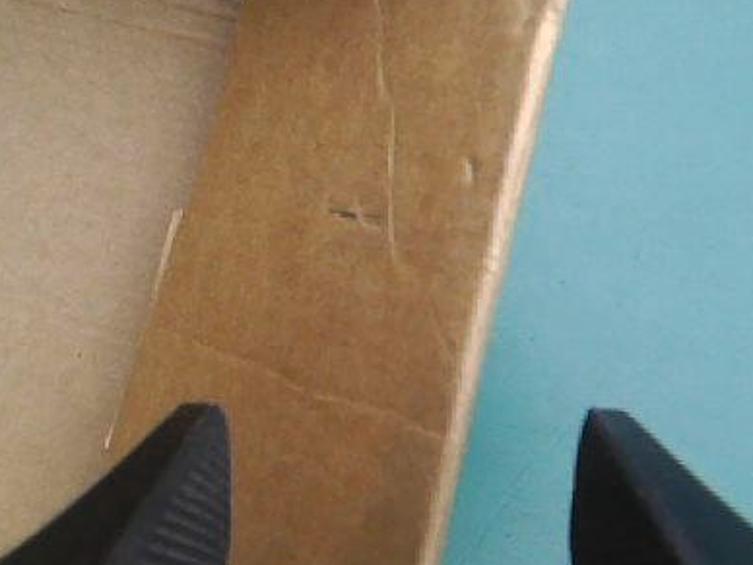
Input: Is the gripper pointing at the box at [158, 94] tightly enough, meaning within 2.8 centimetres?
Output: nope
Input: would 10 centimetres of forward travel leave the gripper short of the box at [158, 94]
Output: yep
